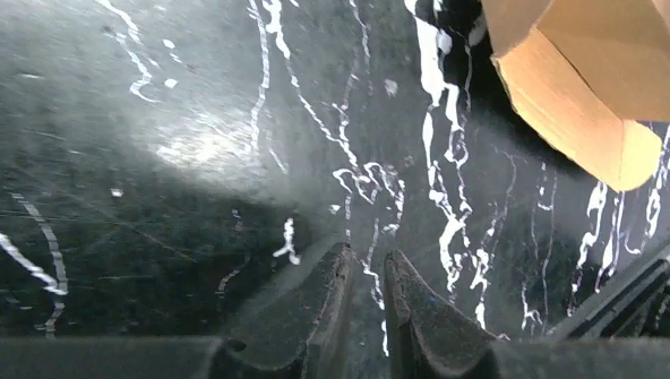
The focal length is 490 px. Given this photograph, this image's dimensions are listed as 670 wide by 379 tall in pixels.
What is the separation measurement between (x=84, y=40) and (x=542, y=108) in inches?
7.51

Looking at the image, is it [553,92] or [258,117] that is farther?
[553,92]

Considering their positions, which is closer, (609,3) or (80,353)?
(80,353)

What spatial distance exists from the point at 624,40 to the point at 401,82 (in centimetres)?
10.5

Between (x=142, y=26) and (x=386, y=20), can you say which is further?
(x=386, y=20)

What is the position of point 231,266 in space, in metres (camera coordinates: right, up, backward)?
(-0.034, -0.025, -0.164)

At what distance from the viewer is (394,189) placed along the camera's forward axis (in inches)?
7.93

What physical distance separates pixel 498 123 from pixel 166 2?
16.1 cm

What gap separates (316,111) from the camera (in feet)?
0.566

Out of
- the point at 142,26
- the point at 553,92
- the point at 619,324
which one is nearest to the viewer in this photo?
the point at 142,26

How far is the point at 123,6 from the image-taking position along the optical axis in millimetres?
132

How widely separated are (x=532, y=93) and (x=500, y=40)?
0.054m

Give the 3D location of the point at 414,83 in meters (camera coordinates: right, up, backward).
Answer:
(0.033, 0.043, -0.198)

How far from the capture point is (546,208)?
0.908 ft

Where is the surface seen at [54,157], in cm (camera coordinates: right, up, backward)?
(-7.1, 0.8, -12.9)

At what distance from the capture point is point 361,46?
0.179 metres

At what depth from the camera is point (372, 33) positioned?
7.13 inches

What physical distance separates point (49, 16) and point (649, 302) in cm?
46.3

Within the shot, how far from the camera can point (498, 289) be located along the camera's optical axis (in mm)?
262

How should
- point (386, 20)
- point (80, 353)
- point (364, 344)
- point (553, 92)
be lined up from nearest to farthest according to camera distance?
point (80, 353), point (386, 20), point (364, 344), point (553, 92)

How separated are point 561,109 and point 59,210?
8.62 inches

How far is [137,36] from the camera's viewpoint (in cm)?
13.6

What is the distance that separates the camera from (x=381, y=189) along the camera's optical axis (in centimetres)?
19.7
